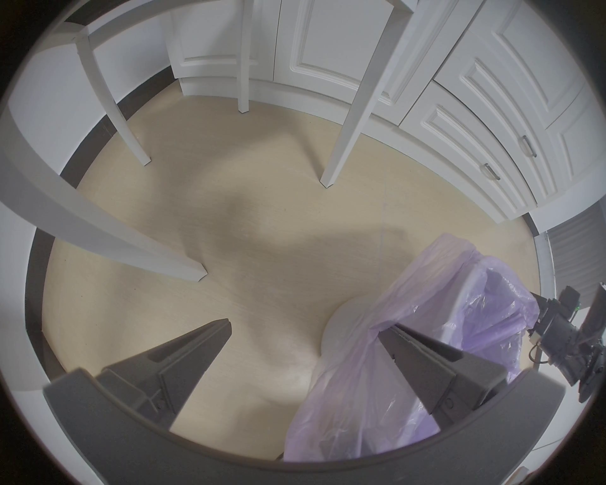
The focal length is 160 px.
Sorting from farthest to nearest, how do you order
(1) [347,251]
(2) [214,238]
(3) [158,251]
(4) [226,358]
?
(1) [347,251] → (2) [214,238] → (4) [226,358] → (3) [158,251]

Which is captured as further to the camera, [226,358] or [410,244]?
[410,244]

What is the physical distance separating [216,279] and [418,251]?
1.541 feet

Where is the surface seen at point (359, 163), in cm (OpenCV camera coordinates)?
(16.0, -22.8, 42.4)

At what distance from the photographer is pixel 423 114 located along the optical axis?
0.321 meters

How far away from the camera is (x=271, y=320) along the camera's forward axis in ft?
0.882

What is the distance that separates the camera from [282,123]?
424 millimetres

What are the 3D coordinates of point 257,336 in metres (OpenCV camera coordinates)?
(-0.080, 0.162, 0.254)

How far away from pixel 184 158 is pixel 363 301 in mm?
544

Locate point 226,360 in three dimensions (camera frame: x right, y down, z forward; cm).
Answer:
(-13.1, 20.1, 22.5)

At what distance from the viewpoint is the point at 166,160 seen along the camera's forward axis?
327 mm

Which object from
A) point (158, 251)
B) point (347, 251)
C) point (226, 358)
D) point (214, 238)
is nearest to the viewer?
point (158, 251)

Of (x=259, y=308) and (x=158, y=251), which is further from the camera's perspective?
(x=259, y=308)

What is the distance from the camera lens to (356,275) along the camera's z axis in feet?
1.059

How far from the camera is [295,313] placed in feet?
0.920

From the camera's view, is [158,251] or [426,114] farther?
[426,114]

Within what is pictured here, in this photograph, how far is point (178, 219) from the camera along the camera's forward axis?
11.50 inches

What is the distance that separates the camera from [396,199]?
408 millimetres

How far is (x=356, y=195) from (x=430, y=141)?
1.135 ft

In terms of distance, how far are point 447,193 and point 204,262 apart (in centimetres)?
78.7

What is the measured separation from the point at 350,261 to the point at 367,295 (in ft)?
0.256

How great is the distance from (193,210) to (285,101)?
0.449 metres

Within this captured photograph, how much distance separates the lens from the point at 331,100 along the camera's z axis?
0.393 metres
